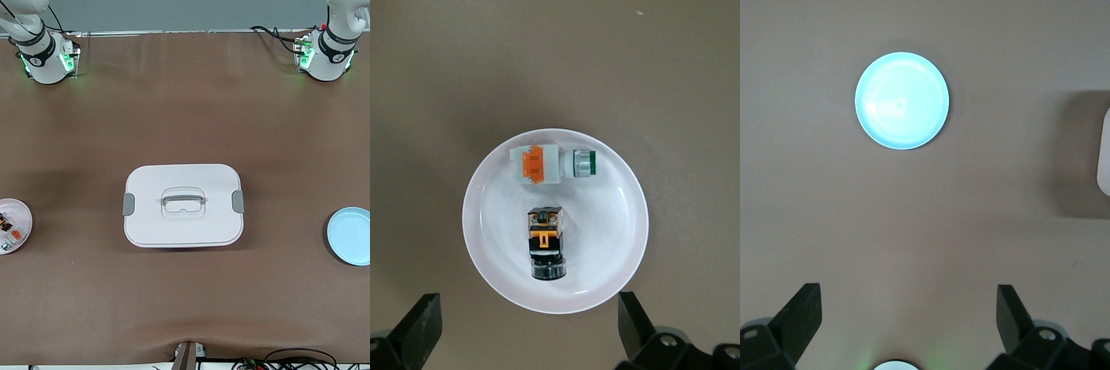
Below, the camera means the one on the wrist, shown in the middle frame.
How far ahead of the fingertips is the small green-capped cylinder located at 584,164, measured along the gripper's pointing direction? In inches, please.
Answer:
Estimated 5 inches.
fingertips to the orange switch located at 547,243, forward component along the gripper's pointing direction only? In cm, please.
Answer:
11 centimeters in the pointing direction.
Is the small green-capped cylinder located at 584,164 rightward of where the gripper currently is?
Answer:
yes
